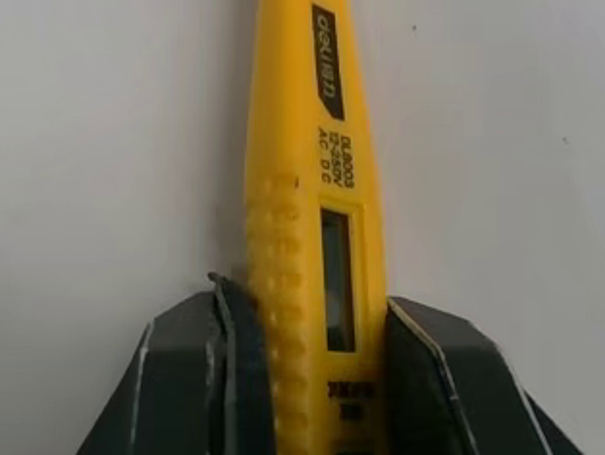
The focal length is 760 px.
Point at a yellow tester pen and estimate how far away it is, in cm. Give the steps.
Position in the image: (305, 80)
Edges: (248, 263), (384, 254)
Size in pixels = √((384 - 248)² + (263 - 254)²) = 136 px
Physical size ≈ 1.7 cm
Depth = focal length × physical size / size in pixels = 760 × 1.7 / 136 = 9.5 cm
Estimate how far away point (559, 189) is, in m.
0.10
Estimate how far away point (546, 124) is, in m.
0.10
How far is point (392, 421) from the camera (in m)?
0.09
